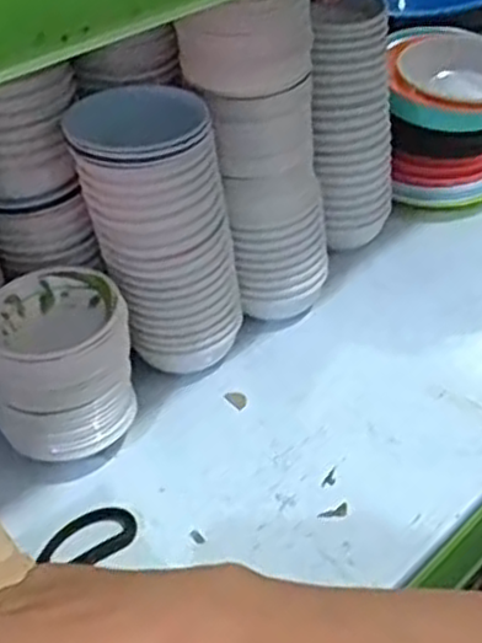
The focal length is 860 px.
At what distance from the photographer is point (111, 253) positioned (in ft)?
1.918

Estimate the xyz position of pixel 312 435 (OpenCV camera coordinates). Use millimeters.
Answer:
(50, 79, 594)

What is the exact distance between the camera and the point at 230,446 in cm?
59.3

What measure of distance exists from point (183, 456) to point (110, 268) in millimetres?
138

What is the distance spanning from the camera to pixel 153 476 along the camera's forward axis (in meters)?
0.577

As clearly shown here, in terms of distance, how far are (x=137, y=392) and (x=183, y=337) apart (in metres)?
0.057

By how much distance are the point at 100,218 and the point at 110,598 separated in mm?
303

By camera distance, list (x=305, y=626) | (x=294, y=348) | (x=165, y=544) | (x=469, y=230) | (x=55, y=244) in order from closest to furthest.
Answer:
(x=305, y=626), (x=165, y=544), (x=55, y=244), (x=294, y=348), (x=469, y=230)

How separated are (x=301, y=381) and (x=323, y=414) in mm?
39

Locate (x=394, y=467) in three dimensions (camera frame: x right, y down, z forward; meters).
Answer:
(0.102, 0.097, 0.566)

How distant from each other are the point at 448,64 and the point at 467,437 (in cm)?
39.6

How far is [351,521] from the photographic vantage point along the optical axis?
1.745 ft

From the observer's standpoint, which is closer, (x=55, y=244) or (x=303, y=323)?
(x=55, y=244)

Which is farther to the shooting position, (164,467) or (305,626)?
(164,467)

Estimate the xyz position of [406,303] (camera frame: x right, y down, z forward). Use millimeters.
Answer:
(142, -16, 730)

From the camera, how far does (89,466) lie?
60.0 cm

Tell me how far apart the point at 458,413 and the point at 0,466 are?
0.318 metres

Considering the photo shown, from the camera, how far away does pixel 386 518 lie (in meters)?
0.533

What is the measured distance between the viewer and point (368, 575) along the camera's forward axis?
1.659 feet

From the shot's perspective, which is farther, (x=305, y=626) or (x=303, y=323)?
(x=303, y=323)

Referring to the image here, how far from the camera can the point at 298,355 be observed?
66.4cm

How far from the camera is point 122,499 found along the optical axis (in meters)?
0.563

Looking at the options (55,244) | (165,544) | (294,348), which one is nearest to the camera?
(165,544)
